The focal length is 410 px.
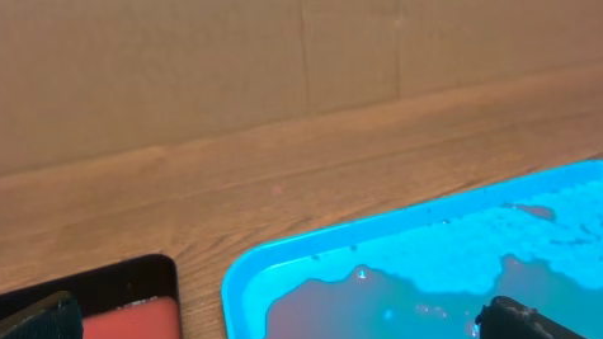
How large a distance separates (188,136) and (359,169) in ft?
0.894

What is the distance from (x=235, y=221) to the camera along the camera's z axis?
41.9 centimetres

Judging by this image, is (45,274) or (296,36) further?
(296,36)

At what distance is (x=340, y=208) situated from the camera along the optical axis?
1.378 ft

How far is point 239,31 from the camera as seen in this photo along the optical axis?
1.848 feet

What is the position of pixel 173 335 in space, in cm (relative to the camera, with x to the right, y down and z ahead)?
(-9.3, 12.1, 29.5)

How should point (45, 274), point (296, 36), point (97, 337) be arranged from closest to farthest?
point (97, 337) → point (45, 274) → point (296, 36)

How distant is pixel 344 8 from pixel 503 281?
42.1cm

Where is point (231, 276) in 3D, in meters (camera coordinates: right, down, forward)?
(-0.056, 0.085, 0.327)

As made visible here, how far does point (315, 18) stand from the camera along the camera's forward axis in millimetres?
580

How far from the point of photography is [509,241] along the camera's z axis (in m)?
0.353

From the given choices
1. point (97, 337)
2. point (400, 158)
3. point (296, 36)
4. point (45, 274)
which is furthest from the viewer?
point (296, 36)

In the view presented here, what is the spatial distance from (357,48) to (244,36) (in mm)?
169

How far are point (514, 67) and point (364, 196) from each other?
0.429 meters

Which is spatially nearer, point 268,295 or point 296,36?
point 268,295

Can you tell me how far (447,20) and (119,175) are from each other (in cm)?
52.3

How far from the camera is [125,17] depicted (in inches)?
20.50

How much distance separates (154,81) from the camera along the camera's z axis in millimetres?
564

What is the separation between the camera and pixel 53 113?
550 millimetres

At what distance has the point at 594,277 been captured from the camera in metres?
0.311

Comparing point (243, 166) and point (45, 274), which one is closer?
point (45, 274)

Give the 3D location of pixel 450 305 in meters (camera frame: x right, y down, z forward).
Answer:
(0.106, 0.098, 0.301)

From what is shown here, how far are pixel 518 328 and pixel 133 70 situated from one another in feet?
1.859
